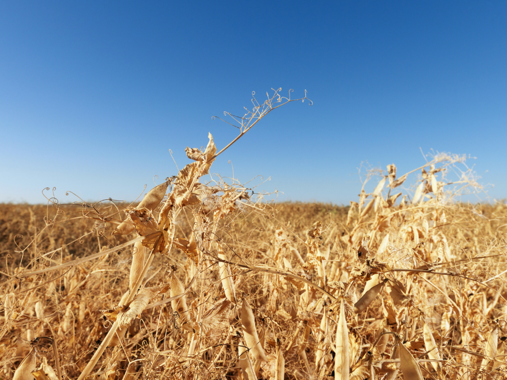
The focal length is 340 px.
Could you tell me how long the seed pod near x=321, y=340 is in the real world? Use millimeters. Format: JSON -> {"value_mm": 59}
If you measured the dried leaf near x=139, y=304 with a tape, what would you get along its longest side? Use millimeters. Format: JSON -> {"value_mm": 46}
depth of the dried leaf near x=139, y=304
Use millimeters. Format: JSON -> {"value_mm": 246}
